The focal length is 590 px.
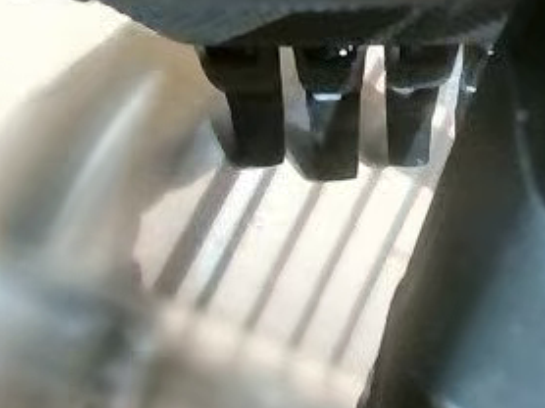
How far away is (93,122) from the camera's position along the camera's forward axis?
17.9cm

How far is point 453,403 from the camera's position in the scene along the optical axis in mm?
61

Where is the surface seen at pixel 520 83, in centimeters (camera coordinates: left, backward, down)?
(-2.3, -5.2, -1.1)

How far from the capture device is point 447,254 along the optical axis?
61 mm

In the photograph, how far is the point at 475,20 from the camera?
0.230 ft

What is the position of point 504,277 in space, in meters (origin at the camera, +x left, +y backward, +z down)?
(-0.022, -0.055, 0.007)

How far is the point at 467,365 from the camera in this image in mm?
59

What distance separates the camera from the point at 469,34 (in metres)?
0.077

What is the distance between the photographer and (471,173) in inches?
2.27

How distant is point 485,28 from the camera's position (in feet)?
0.238

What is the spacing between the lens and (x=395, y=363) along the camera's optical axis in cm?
6.8
